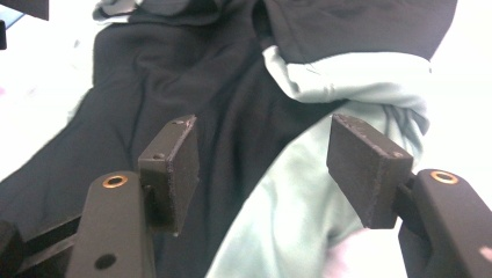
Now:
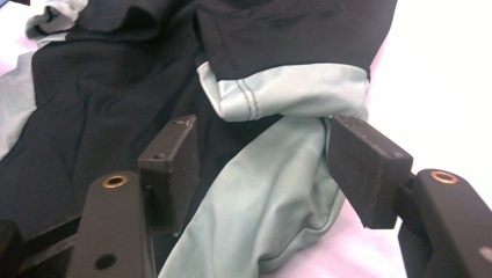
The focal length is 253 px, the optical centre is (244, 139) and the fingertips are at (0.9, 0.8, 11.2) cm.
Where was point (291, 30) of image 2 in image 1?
[357, 20]
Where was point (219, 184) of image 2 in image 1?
[280, 164]
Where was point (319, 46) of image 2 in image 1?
[384, 35]
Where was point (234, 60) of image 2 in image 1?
[302, 45]
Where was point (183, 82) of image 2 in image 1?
[243, 66]
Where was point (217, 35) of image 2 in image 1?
[284, 21]
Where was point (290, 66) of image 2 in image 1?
[357, 53]
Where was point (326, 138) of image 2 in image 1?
[388, 125]
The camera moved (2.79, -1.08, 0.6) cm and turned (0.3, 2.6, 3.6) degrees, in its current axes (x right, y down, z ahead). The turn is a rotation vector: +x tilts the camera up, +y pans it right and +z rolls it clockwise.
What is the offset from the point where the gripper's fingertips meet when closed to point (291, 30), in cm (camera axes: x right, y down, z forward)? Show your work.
In image 1: (357, 20)
Lens distortion: small
Corrected for the turn = (357, 20) rotated by (-0.3, -2.6, -3.6) degrees = (336, 17)
Parallax in x = 336 - 291 = 45 px
Pixels from centre = 336 - 244 = 92 px
Depth = (focal length * move right - pixels from centre * move ahead) / parallax = (253 * 2.79 - 92 * 0.6) / 45 = (705.87 - 55.2) / 45 = 650.67 / 45 = 14.5 cm
Right of the camera = (x - centre x) * depth / focal length = (291 - 244) * 14.5 / 253 = 2.7 cm
Down from the camera = (y - centre y) * depth / focal length = (30 - 139) * 14.5 / 253 = -6.2 cm
From the fingertips = (right, down, depth) - fingertips = (2.7, -6.2, 14.5) - (0.9, 0.8, 11.2) = (1.8, -7.0, 3.3) cm
If I closed now, would that point be between the fingertips? no
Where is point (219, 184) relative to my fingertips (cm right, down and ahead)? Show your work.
In image 1: (280, 164)
Lens distortion: small
Corrected for the turn = (280, 164) rotated by (-0.3, -2.6, -3.6) degrees = (270, 163)
Parallax in x = 270 - 219 = 51 px
Pixels from centre = 270 - 244 = 26 px
Depth = (focal length * move right - pixels from centre * move ahead) / parallax = (253 * 2.79 - 26 * 0.6) / 51 = (705.87 - 15.6) / 51 = 690.27 / 51 = 13.5 cm
Right of the camera = (x - centre x) * depth / focal length = (219 - 244) * 13.5 / 253 = -1.3 cm
Down from the camera = (y - centre y) * depth / focal length = (184 - 139) * 13.5 / 253 = 2.4 cm
From the fingertips = (right, down, depth) - fingertips = (-1.3, 2.4, 13.5) - (0.9, 0.8, 11.2) = (-2.2, 1.6, 2.3) cm
If I closed now, would that point be between the fingertips? no
